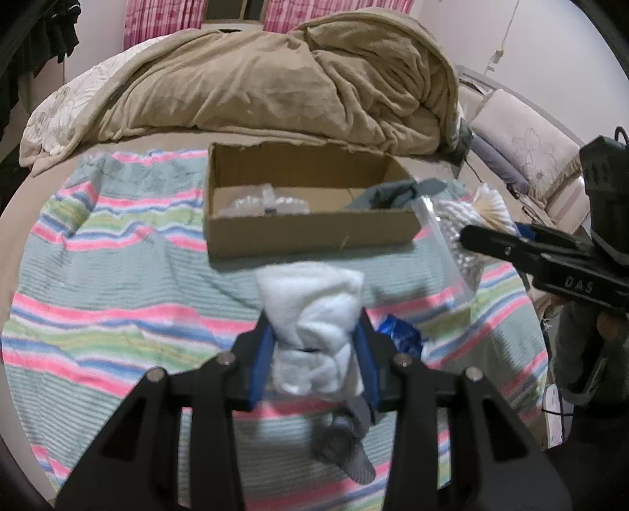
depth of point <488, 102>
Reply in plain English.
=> The camera sees point <488, 102> at a depth of 39.4 inches.
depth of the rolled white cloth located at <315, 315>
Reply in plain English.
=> The camera sees the rolled white cloth located at <315, 315> at a depth of 4.0 inches.
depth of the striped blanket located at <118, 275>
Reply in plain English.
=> The camera sees the striped blanket located at <118, 275> at a depth of 7.3 inches.
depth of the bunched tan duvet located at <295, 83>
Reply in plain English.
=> The camera sees the bunched tan duvet located at <295, 83> at a depth of 16.4 inches.
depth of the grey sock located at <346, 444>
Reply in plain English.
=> The camera sees the grey sock located at <346, 444> at a depth of 5.9 inches.
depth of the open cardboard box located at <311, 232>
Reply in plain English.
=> The camera sees the open cardboard box located at <311, 232> at a depth of 9.0 inches.
